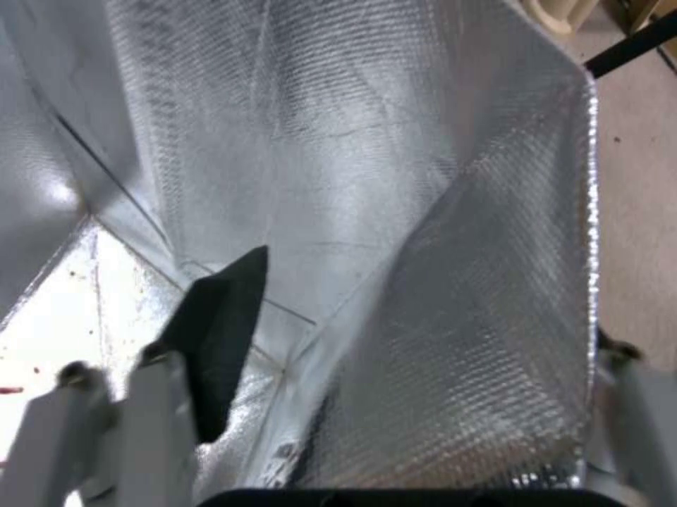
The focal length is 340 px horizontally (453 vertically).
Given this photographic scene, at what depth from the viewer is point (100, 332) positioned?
9.90 inches

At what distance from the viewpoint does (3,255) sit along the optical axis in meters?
0.23

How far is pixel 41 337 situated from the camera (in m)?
0.24

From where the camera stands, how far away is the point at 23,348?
233 millimetres

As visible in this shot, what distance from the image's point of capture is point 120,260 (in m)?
0.27

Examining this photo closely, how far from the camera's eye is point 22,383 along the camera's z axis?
0.23m

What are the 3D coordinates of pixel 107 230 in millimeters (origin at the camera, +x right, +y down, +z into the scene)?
(-189, -16, 275)

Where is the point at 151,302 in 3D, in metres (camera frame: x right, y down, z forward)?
(-0.149, 0.027, 0.268)

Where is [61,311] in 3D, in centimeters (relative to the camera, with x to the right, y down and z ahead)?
(-20.4, 3.0, 24.7)

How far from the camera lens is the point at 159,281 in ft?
0.90

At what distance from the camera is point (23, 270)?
0.781 ft

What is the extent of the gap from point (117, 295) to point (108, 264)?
0.02 m

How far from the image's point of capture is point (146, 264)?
277 millimetres
